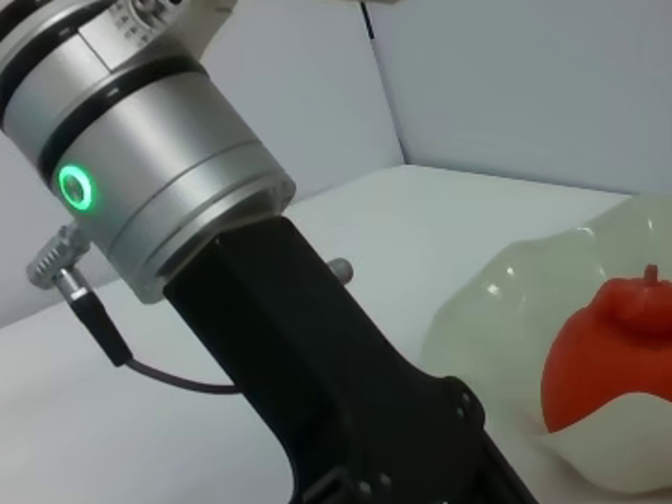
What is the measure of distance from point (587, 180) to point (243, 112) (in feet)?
1.012

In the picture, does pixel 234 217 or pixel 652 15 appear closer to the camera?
pixel 234 217

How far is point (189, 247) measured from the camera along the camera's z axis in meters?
0.290

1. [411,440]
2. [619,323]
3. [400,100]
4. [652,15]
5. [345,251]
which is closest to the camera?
[411,440]

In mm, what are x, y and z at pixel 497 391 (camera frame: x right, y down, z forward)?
(67, 58, 463)

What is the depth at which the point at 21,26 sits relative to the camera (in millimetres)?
291

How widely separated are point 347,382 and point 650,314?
17.3 centimetres

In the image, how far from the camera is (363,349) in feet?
0.940

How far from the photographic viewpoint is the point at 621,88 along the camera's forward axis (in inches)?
27.67

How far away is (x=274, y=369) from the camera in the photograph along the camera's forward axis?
0.931ft

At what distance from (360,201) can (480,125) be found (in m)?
0.120

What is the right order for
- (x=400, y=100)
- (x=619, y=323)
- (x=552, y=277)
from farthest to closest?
(x=400, y=100) → (x=552, y=277) → (x=619, y=323)

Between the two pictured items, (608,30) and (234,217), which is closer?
(234,217)

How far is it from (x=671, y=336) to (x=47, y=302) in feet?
2.017

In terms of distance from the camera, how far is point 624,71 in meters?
0.693

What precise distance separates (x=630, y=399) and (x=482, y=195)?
1.622 feet

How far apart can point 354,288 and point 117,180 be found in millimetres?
434

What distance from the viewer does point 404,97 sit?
960 millimetres

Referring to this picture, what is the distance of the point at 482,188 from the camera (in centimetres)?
85.0

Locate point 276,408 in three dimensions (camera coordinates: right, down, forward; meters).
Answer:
(-0.015, 0.040, 0.286)

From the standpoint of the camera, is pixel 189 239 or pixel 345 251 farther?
pixel 345 251

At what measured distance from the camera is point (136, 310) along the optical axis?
81.0 centimetres

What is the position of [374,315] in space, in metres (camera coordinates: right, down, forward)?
(0.023, 0.038, 0.662)
